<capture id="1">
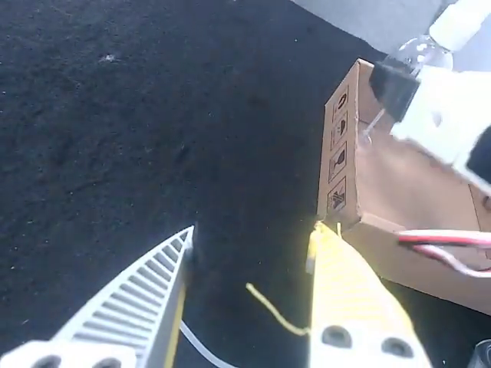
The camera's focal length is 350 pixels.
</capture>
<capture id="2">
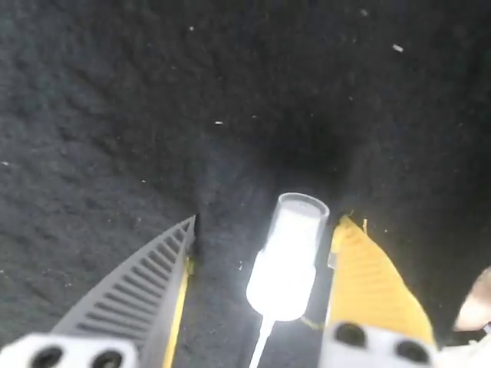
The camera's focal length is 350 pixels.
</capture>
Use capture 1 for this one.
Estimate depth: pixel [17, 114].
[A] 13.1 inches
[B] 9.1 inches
B
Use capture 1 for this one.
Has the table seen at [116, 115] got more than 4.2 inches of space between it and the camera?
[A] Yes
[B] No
A
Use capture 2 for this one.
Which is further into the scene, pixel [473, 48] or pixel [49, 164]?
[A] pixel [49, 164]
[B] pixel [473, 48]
A
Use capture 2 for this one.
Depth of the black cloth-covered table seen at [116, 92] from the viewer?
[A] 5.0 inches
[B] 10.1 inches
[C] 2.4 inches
A
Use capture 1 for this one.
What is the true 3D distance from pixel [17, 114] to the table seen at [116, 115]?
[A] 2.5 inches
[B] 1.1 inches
A
